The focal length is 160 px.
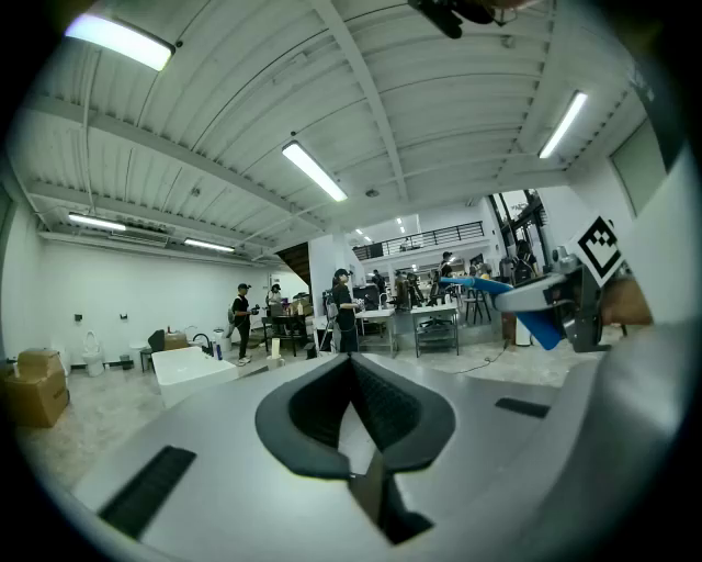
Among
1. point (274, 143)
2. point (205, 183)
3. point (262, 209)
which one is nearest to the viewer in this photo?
point (274, 143)

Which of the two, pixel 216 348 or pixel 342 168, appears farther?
pixel 342 168

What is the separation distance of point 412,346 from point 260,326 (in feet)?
15.085

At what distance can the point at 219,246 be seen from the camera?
3.105 m

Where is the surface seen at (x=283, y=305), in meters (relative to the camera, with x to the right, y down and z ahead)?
(-1.824, 0.824, 4.382)

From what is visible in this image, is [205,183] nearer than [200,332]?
Yes

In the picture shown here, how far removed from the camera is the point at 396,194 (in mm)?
2855

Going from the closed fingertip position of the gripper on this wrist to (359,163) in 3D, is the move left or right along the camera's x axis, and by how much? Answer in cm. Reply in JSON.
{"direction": "right", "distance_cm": 12.9}

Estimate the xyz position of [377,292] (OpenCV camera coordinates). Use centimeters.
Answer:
(60.0, 34.4, 341.6)

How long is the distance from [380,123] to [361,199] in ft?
5.525

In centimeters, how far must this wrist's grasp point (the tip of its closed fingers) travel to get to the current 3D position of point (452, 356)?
285.0

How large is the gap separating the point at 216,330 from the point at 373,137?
5.376 m

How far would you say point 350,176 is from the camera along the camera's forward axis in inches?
88.76

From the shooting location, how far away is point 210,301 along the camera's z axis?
368.5cm

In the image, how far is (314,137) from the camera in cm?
149.9

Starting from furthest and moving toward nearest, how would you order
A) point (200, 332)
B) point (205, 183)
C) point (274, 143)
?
point (200, 332) → point (205, 183) → point (274, 143)

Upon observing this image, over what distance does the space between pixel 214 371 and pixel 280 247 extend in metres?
3.506

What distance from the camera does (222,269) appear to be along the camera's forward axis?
4.110 meters

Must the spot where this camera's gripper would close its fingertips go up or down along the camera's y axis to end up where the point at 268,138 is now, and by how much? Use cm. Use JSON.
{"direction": "up", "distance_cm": 154.3}

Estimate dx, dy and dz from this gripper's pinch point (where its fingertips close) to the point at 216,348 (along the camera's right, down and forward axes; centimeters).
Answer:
(-149.6, 76.2, 136.9)

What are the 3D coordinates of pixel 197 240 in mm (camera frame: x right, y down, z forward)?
(-3070, -715, 2633)

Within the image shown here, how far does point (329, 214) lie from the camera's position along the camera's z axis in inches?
131.62

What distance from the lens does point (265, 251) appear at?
4396mm

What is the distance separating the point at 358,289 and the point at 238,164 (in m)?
3.006

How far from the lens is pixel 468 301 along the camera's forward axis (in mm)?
2850

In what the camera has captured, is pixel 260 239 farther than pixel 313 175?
Yes

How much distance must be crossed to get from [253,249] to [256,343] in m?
2.635
